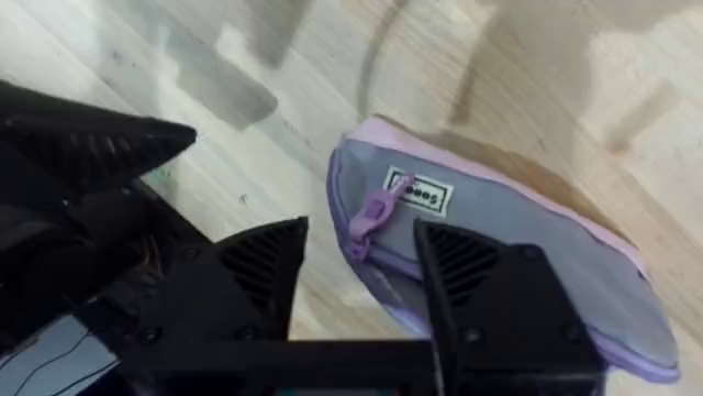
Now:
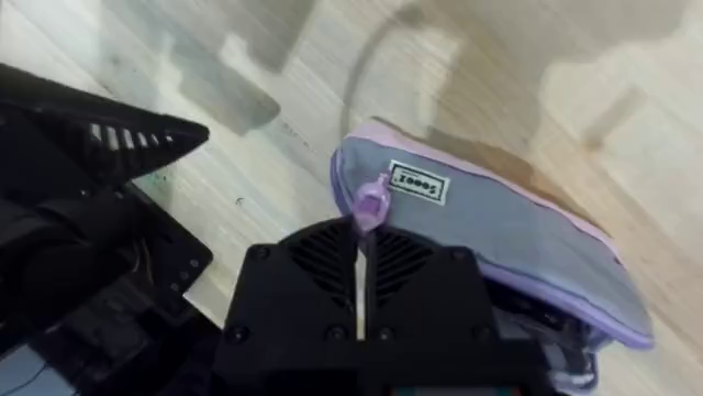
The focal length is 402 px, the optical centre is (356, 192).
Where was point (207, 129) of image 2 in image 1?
[194, 130]
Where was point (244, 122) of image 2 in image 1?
[243, 118]
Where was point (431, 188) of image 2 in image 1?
[431, 198]
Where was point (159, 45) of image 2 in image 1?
[155, 38]
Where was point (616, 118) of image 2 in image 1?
[646, 118]
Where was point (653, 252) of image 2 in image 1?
[682, 264]
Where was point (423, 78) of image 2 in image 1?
[429, 73]
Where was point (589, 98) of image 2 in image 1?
[615, 95]
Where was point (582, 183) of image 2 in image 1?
[604, 188]
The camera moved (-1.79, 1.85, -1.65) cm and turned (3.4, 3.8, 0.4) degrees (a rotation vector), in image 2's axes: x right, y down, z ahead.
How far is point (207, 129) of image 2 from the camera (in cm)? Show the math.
Same point in image 1: (194, 130)
Lens distortion: small
Without the rotation = (194, 130) rotated by (-3.4, -3.8, -0.4) degrees = (163, 154)
Parallax in x = 163 - 207 = -44 px
Pixels from centre = 163 - 356 = -193 px
Depth = (focal length · move right - pixels from centre · move ahead) / parallax = (402 · (-1.79) - (-193) · (-1.65)) / (-44) = (-719.58 - 318.45) / (-44) = -1038.03 / (-44) = 23.6 cm
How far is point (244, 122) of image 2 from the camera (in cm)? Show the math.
Same point in image 1: (243, 118)
Lens distortion: small
Without the rotation = (243, 118) rotated by (-3.4, -3.8, -0.4) degrees = (214, 142)
Parallax in x = 214 - 244 = -30 px
Pixels from centre = 214 - 356 = -142 px
Depth = (focal length · move right - pixels from centre · move ahead) / parallax = (402 · (-1.79) - (-142) · (-1.65)) / (-30) = (-719.58 - 234.3) / (-30) = -953.88 / (-30) = 31.8 cm
